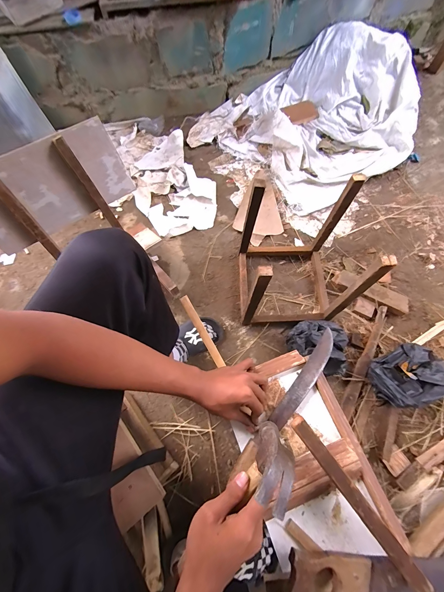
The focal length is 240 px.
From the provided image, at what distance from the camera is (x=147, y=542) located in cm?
62.4

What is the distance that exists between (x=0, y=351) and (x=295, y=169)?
3.687 ft

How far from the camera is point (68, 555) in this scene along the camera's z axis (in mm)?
320

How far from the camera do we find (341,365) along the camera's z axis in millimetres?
702

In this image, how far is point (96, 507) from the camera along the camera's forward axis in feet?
1.162

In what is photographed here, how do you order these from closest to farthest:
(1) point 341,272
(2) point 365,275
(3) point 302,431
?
(3) point 302,431 → (2) point 365,275 → (1) point 341,272

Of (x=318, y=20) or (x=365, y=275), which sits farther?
(x=318, y=20)

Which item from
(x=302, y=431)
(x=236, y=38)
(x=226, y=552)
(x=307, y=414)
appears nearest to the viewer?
(x=226, y=552)

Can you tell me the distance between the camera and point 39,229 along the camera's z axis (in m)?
0.577

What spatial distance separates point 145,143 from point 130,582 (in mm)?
1383

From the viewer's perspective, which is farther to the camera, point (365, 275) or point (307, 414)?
point (365, 275)

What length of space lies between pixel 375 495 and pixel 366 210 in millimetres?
948

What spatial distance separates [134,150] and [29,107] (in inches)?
15.22

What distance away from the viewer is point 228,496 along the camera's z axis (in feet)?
1.016

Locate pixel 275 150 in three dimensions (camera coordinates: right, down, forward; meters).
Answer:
(0.237, -0.639, 1.077)

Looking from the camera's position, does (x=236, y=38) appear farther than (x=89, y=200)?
Yes

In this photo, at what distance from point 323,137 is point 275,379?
3.655ft

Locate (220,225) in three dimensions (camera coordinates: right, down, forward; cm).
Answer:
(-0.8, -28.2, 97.9)

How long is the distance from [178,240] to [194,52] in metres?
0.803

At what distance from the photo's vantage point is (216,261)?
93.0 centimetres

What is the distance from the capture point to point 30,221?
0.562 metres

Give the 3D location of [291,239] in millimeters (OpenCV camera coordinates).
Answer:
(274, -223, 969)

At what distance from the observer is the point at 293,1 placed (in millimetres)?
997
